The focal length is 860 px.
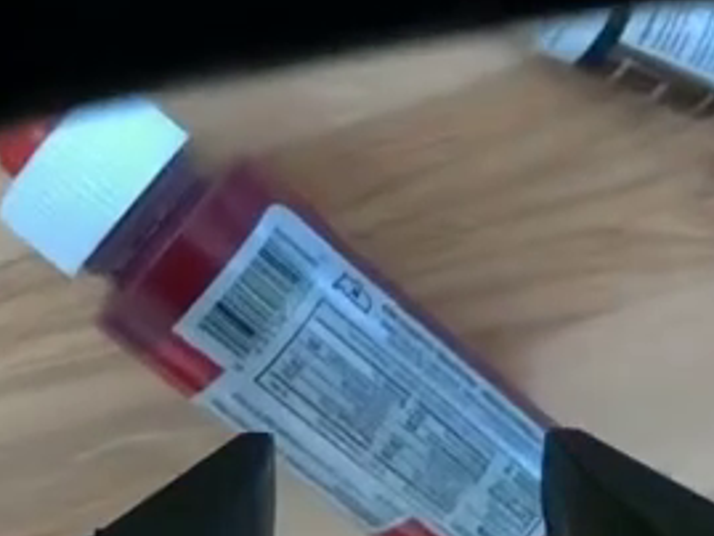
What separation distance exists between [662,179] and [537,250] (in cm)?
2.5

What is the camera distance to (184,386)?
0.425ft

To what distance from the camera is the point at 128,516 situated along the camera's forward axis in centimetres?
7.8

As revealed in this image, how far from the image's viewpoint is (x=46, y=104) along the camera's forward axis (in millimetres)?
142

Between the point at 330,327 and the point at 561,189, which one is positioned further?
the point at 561,189

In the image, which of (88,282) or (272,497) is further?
(88,282)

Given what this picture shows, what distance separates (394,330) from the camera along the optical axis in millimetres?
127

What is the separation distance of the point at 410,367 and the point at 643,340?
5.7 cm

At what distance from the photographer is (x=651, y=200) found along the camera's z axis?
15.3 cm

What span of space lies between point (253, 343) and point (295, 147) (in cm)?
3.9

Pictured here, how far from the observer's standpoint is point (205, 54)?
5.55 inches

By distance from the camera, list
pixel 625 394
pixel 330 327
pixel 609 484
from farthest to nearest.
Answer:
pixel 625 394 > pixel 330 327 > pixel 609 484

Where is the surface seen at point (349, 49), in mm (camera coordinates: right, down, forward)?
(-1, -35, 142)

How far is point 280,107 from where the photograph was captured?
145 millimetres

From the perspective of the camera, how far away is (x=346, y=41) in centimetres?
14.1

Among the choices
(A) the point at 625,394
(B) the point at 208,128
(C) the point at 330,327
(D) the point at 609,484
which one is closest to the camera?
(D) the point at 609,484

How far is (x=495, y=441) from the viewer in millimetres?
129

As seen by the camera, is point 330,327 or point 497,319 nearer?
point 330,327

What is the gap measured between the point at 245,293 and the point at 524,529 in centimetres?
5.4

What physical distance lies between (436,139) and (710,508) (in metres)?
0.083

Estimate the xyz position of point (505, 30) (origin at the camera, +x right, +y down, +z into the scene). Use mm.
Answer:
(24, -38, 142)

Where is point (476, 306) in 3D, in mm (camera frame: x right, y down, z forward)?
(22, 7, 158)

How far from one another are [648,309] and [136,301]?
3.67 inches
